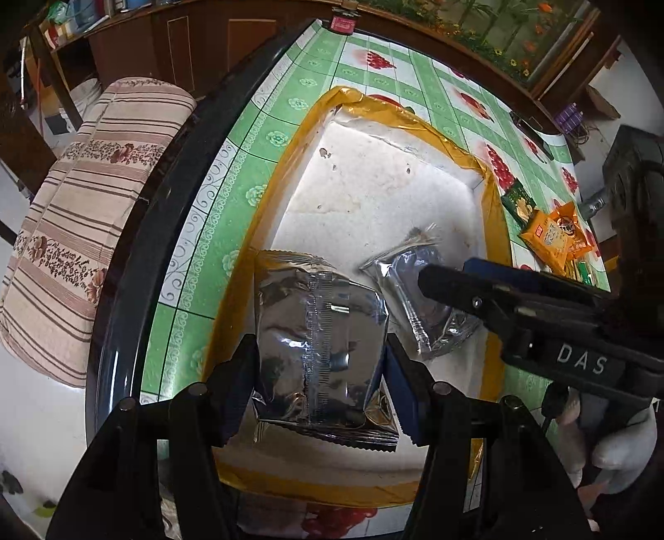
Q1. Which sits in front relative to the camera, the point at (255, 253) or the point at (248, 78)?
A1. point at (255, 253)

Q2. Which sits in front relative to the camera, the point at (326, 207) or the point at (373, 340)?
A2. point at (373, 340)

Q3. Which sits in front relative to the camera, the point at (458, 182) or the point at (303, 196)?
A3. point at (303, 196)

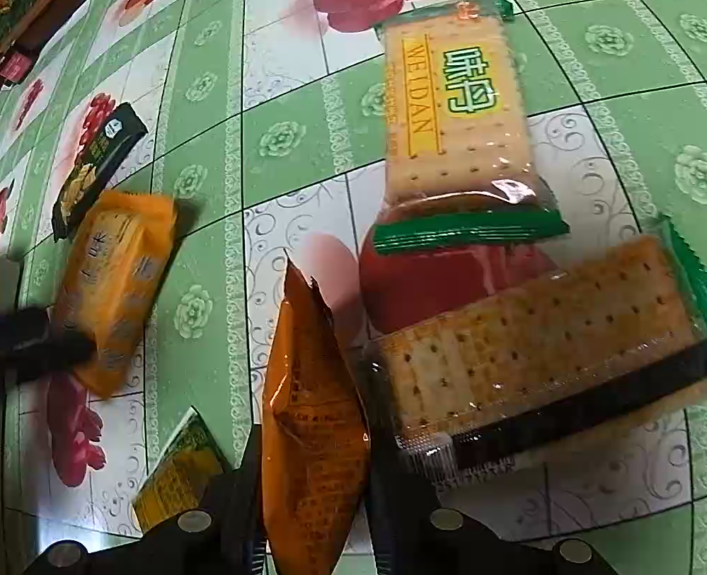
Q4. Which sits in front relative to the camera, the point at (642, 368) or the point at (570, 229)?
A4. point at (642, 368)

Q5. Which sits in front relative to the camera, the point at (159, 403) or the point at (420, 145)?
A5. point at (420, 145)

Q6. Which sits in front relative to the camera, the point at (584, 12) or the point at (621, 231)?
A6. point at (621, 231)

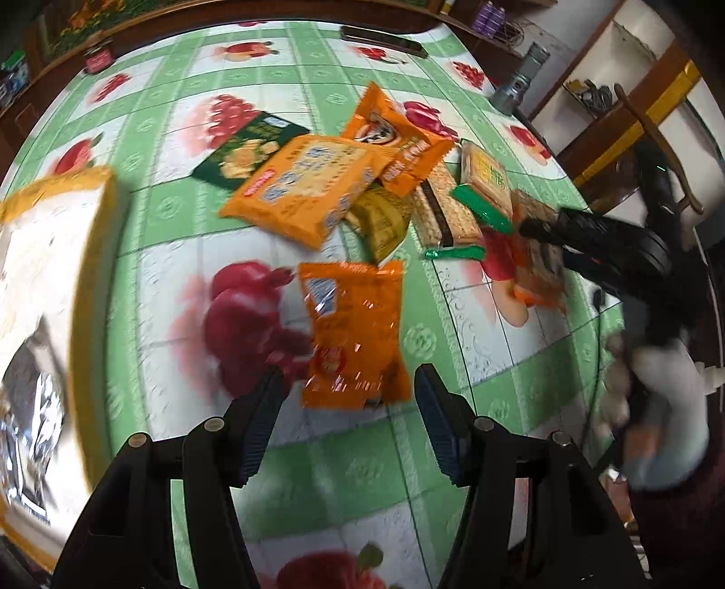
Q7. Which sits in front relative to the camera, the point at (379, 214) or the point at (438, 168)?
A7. point at (379, 214)

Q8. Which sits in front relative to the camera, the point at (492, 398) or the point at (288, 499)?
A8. point at (288, 499)

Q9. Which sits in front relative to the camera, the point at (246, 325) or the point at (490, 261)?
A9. point at (246, 325)

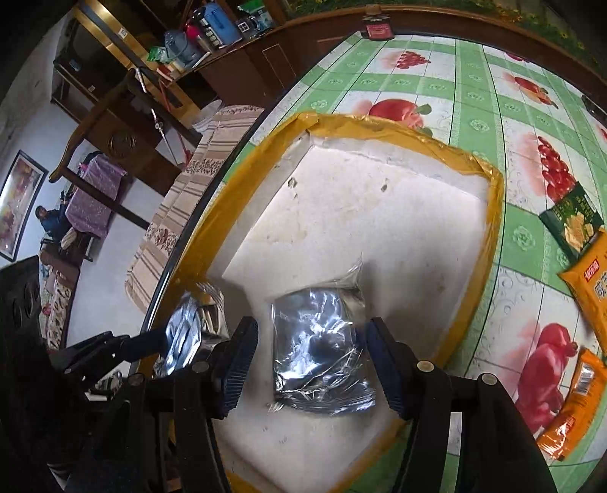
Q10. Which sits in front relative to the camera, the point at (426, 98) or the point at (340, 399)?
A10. point at (340, 399)

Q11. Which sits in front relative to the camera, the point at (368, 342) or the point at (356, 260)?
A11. point at (368, 342)

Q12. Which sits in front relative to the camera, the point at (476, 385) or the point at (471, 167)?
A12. point at (476, 385)

